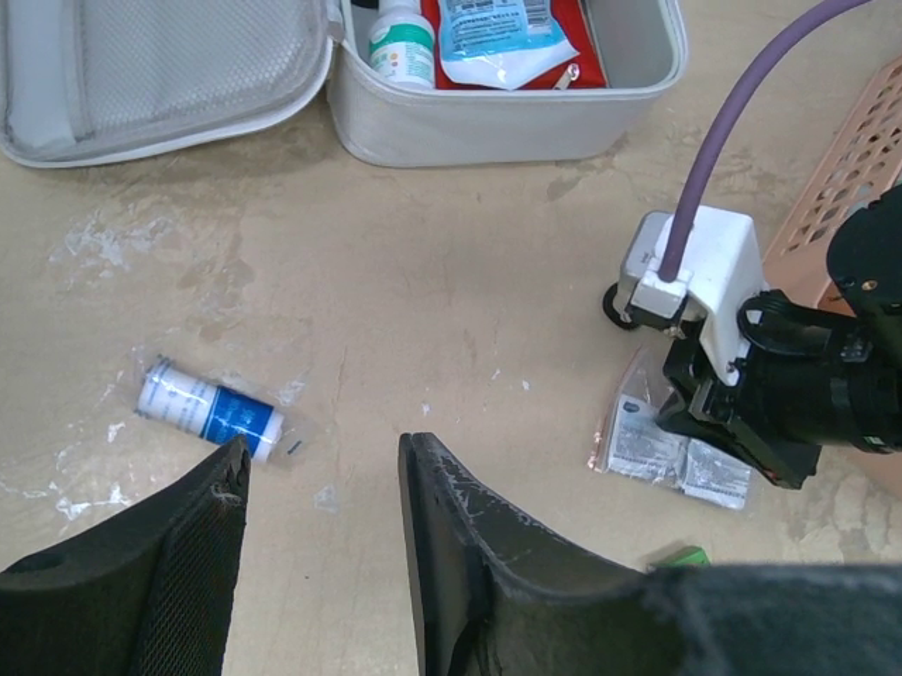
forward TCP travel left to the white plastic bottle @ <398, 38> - 32.9 centimeters.
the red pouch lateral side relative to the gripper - Right.
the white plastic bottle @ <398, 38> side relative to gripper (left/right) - Right.
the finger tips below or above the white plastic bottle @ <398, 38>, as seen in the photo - Below.
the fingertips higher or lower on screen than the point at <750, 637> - Higher.
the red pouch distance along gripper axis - 36.9 centimeters.
